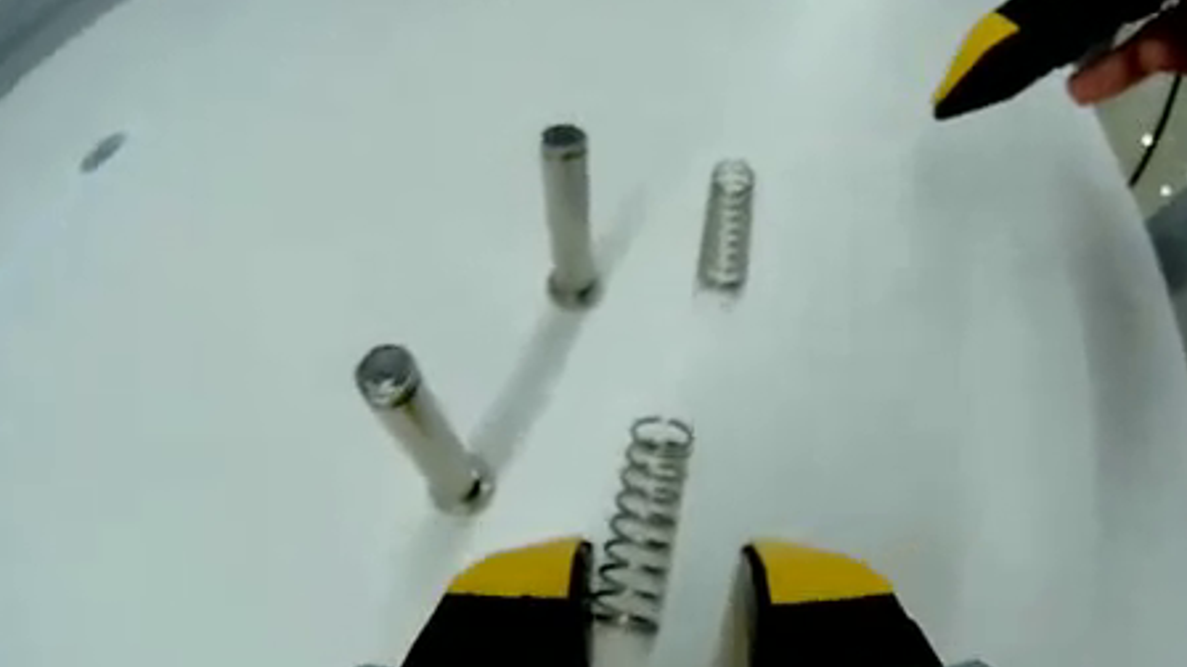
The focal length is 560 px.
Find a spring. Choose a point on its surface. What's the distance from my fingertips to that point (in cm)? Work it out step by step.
Where the fingertips would meet: pixel (673, 543), depth ≈ 11.6 cm
Spring: pixel (629, 596), depth ≈ 11.5 cm
Forward = object depth − fingertip depth = 11.5 − 11.6 = -0.1 cm
Right of the fingertips ≈ -1.0 cm
Down from the fingertips ≈ 1.5 cm
Total distance = √(forward² + right² + down²) = √((-0.1)² + (-1.0)² + 1.5²) = 1.8 cm
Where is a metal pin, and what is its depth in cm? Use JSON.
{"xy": [576, 281], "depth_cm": 16.4}
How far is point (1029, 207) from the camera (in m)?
0.22
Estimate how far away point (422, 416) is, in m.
0.09
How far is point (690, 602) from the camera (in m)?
0.12
